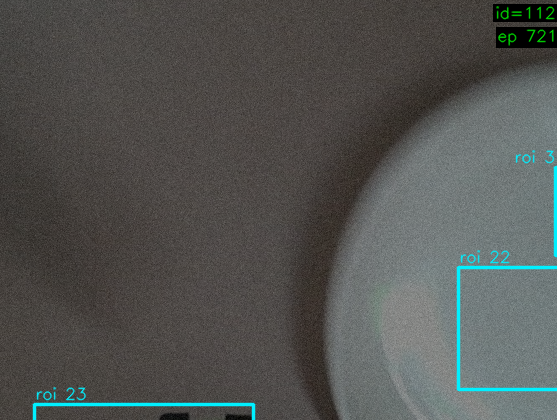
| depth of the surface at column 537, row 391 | 285 mm |
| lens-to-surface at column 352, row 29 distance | 260 mm |
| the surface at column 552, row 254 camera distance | 282 mm |
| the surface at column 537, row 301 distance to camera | 282 mm |
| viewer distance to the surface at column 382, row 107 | 265 mm |
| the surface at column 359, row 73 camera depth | 262 mm |
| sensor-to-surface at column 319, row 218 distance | 263 mm |
